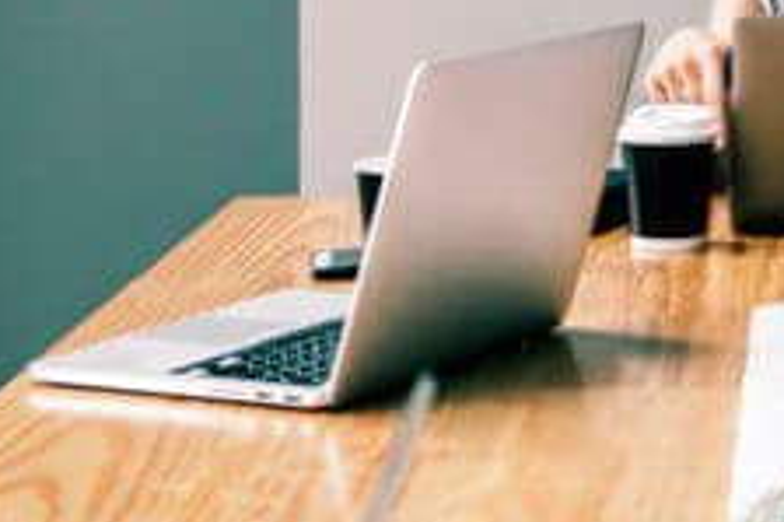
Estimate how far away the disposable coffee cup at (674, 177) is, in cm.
177.1
